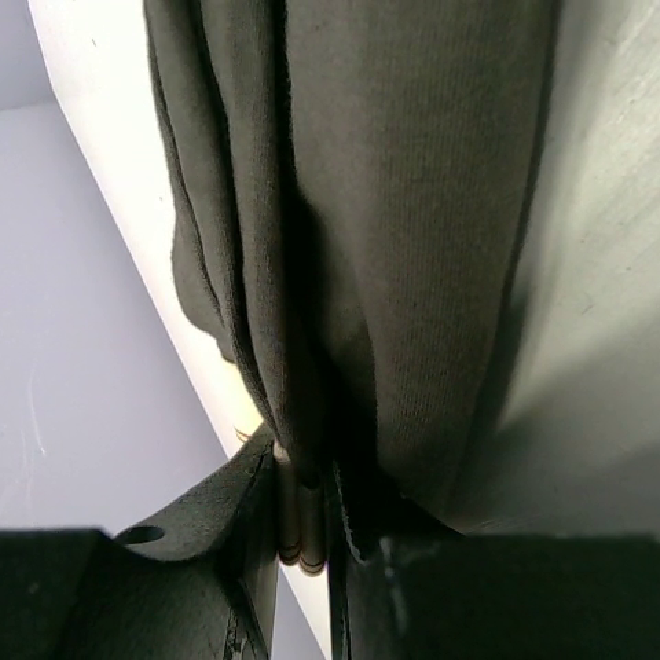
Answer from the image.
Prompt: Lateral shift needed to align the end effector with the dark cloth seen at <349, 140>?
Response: 0.4 in to the right

